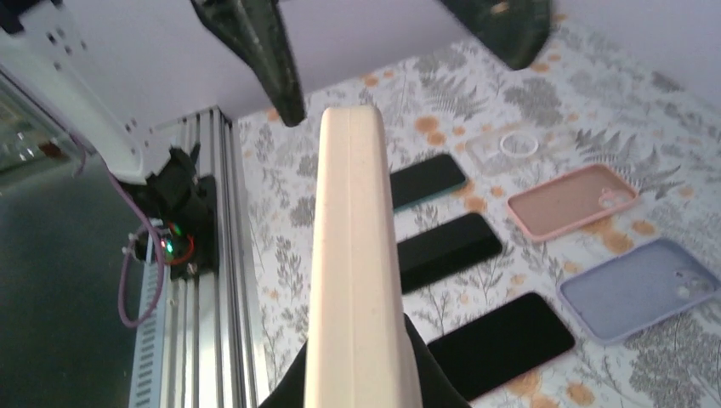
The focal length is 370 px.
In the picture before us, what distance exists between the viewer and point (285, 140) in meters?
0.674

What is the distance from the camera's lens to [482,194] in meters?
0.516

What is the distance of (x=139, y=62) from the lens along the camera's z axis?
2.207ft

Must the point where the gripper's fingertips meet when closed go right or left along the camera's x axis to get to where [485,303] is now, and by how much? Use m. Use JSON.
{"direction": "right", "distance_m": 0.142}

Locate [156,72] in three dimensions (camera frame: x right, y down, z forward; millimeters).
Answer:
(-395, -258, 695)

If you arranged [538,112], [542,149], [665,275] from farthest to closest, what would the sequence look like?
[538,112]
[542,149]
[665,275]

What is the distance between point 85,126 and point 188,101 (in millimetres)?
405

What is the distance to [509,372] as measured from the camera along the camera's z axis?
0.369 meters

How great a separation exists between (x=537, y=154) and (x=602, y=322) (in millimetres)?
252

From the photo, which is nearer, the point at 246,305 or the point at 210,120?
the point at 246,305

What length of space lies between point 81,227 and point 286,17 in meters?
0.527

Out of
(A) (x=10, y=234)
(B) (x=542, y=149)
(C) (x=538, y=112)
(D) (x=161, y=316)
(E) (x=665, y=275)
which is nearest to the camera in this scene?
(E) (x=665, y=275)

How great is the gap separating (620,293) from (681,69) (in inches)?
15.72

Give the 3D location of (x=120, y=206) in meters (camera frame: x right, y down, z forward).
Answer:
(-0.431, -0.001, 0.646)

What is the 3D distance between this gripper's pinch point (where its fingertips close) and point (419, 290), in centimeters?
36.7

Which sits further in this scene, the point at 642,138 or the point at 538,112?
the point at 538,112

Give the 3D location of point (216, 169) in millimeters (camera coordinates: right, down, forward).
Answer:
(-263, -68, 657)

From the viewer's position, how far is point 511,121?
23.11 inches

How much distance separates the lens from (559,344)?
37.4 cm

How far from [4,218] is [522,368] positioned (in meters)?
0.917

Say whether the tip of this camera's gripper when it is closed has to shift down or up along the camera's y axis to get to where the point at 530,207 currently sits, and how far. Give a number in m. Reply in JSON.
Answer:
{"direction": "up", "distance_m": 0.033}

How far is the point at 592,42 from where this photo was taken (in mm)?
666

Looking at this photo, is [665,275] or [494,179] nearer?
[665,275]

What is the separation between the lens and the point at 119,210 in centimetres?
64.1

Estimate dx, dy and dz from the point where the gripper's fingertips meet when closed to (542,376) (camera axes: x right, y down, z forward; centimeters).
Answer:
(18.2, 13.8, 27.3)

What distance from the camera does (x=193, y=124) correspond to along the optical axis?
756 millimetres

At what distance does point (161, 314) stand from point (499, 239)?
46.4 cm
